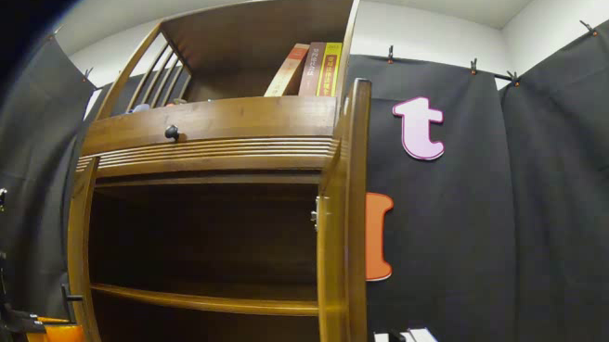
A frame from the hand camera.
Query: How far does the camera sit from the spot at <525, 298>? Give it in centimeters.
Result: 62.0
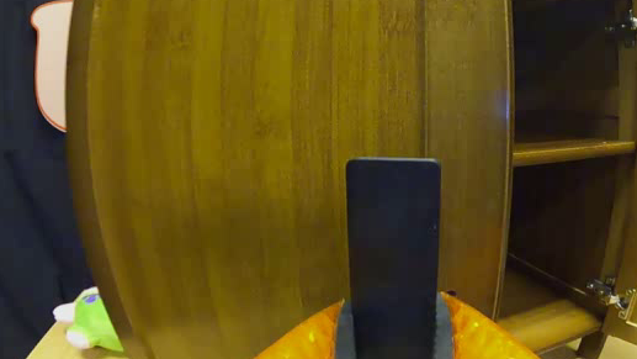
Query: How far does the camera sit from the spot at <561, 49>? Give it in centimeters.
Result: 44.3
